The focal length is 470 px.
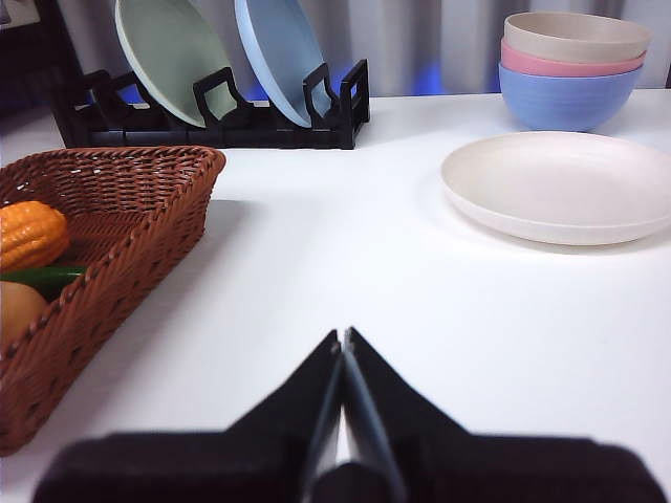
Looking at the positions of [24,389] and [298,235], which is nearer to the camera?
[24,389]

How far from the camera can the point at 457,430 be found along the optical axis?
0.082 meters

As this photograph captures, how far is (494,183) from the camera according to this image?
44.8cm

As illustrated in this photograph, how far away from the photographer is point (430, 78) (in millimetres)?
754

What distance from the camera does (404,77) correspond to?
756 millimetres

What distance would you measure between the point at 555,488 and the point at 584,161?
473 millimetres

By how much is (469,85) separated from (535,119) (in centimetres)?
23.7

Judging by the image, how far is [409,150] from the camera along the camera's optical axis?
0.554 m

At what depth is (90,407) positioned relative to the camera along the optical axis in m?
0.264

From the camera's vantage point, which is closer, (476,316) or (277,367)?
(277,367)

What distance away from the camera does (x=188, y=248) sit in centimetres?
38.7

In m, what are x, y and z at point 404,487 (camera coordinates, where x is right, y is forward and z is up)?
(0.008, 0.067, -0.033)

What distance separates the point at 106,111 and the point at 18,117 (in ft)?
1.023

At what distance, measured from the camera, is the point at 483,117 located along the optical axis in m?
0.629

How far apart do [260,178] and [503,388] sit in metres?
0.355

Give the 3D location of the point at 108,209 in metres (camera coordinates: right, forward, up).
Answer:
(-0.216, 0.437, 0.038)

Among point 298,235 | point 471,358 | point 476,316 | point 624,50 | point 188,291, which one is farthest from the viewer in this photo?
point 624,50
